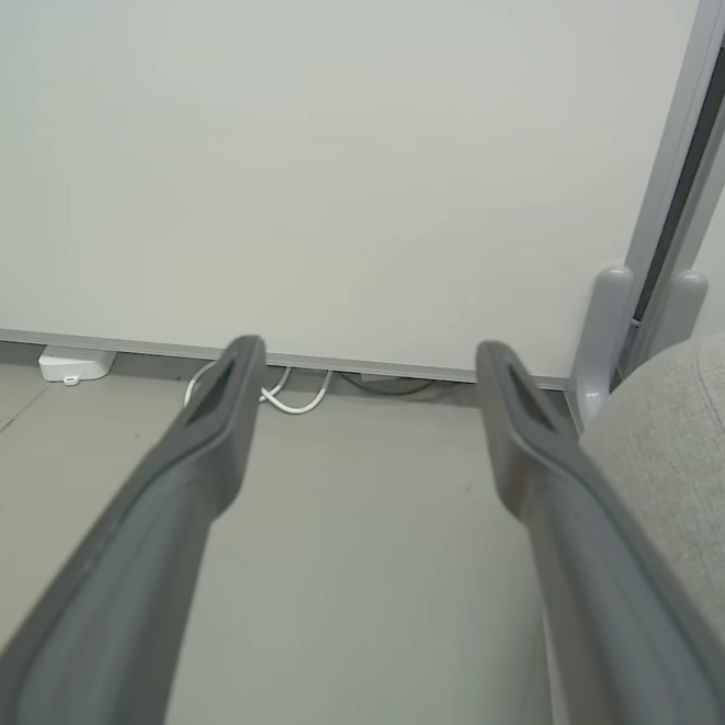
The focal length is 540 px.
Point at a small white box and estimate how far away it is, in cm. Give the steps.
Location: (74, 365)
Opposite edges: (39, 363), (108, 370)
Size in the image = sqrt((108 - 39)^2 + (370 - 363)^2) = 69 px
Actual size: about 9.7 cm
Depth = focal length * actual size / size in the image = 540 * 9.7 / 69 = 75.9 cm
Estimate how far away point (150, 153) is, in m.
0.59
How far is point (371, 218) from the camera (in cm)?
59.9
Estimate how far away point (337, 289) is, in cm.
65.5
